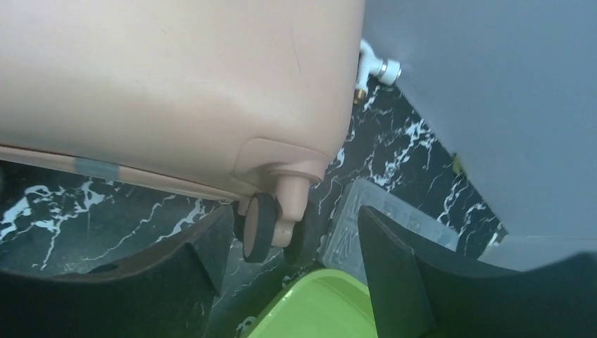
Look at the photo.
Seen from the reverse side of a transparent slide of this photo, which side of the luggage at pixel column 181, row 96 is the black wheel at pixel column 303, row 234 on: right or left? left
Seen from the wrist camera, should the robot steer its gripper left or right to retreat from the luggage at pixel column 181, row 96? right
